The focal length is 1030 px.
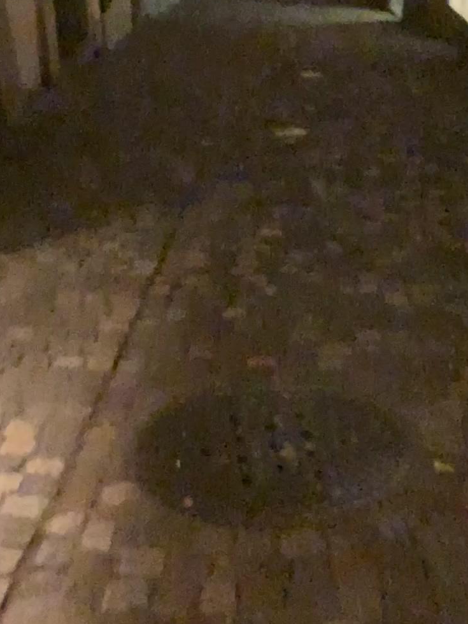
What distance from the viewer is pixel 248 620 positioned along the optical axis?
193cm

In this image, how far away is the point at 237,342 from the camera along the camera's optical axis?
3126 mm

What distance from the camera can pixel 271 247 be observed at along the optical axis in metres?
3.90

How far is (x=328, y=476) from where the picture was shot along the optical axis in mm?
2415

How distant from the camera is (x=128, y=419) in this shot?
8.85 feet

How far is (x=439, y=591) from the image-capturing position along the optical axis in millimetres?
1978

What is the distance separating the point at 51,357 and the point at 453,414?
46.2 inches

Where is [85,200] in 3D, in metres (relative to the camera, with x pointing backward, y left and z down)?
(-4.49, 0.65, -0.49)

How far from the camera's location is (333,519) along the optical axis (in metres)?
2.24

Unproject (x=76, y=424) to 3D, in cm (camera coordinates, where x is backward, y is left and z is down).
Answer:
(-266, 41, 29)

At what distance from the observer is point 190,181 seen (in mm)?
4732

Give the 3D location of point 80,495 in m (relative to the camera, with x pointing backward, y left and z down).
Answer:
(-2.34, 0.35, 0.42)

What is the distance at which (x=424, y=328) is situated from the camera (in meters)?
3.18
